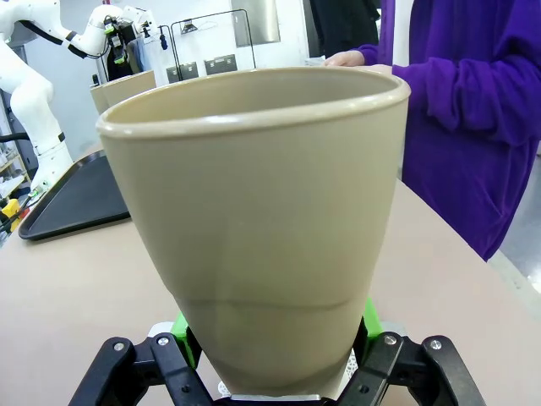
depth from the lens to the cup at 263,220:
6 centimeters
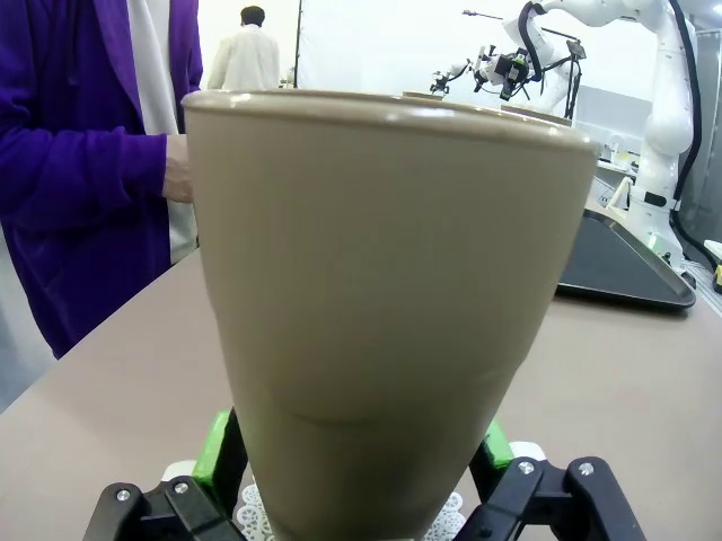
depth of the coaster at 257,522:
14 centimeters
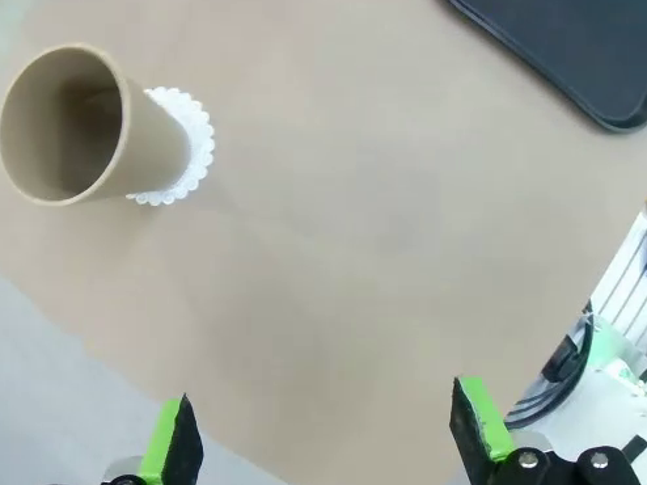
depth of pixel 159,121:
27 centimeters
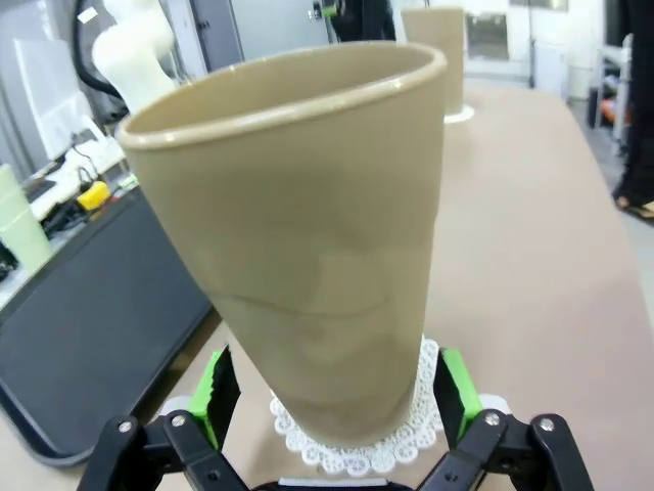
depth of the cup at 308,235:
7 centimeters
